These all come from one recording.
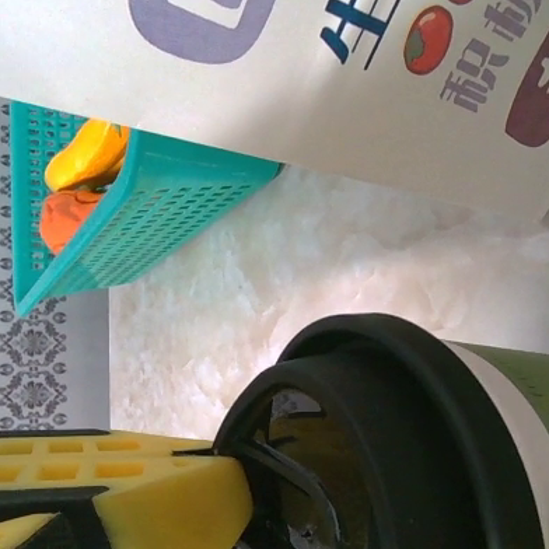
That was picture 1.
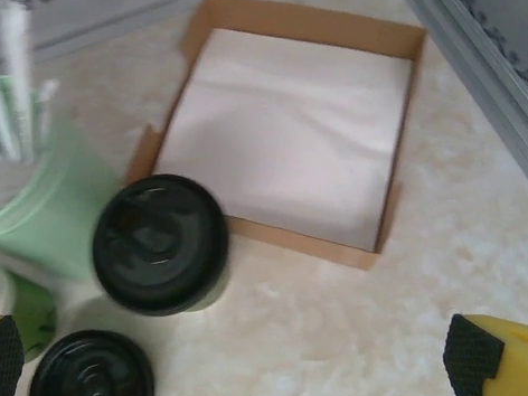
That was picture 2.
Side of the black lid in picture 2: left.
